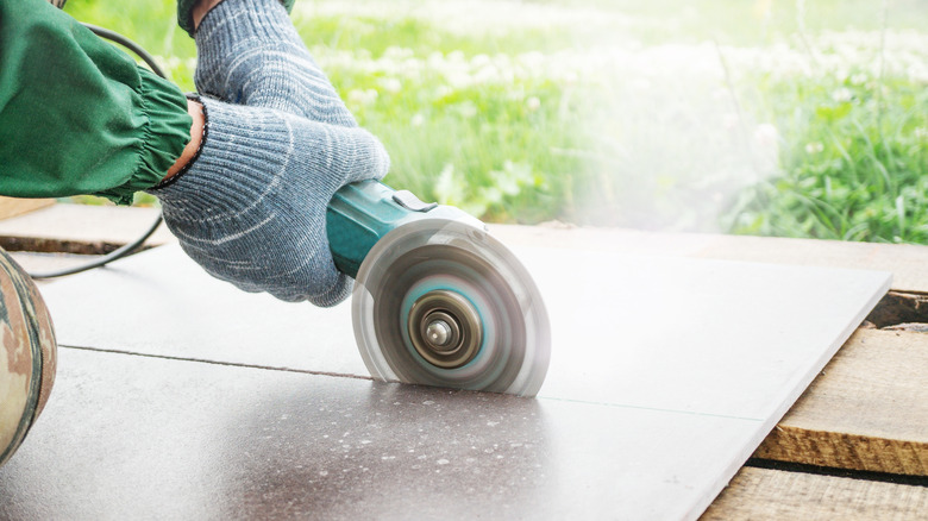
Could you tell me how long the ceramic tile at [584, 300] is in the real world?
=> I'd guess 22.3 inches.
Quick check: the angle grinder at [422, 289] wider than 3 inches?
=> Yep.
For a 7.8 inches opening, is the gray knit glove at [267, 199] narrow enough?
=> Yep.
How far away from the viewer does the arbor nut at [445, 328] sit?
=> It's 34.2 inches away.
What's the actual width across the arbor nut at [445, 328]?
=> About 1.7 inches across.
